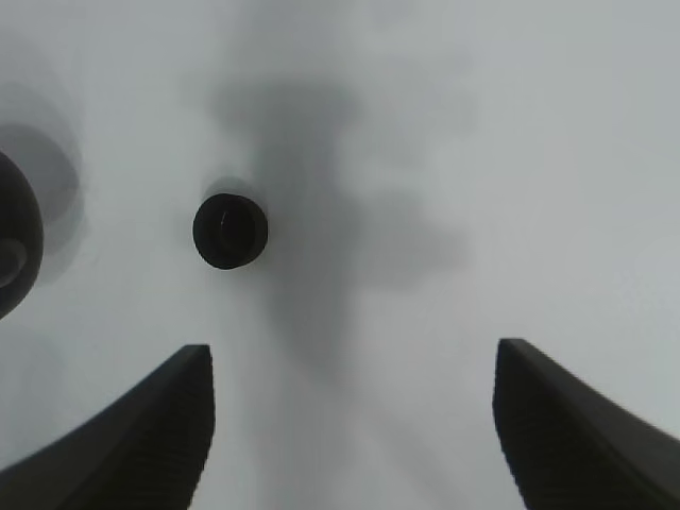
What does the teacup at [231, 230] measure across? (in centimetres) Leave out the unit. 5
